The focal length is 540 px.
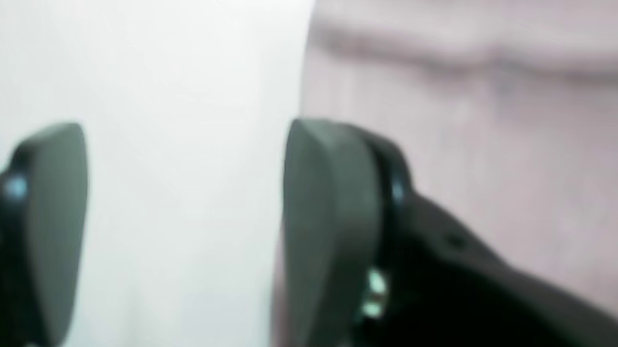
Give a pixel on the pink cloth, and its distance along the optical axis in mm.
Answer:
(590, 77), 189 mm

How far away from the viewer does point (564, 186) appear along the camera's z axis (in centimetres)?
19.0

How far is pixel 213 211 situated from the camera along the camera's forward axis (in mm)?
200

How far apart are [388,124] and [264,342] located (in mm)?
90

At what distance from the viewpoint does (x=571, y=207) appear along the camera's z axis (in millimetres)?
190

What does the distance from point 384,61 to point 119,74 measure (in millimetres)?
97

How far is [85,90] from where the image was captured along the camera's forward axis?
0.661ft

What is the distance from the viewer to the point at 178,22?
7.76 inches

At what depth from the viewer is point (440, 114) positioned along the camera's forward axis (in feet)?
0.631

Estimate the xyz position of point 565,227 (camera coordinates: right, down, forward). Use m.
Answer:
(0.078, 0.018, 0.191)

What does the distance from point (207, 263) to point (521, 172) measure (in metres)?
0.110

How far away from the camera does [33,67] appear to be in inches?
7.98

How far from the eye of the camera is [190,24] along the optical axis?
0.646ft

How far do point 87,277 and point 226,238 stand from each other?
6.0 cm

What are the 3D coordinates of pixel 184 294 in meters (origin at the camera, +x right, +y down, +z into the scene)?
(-0.048, 0.047, 0.202)
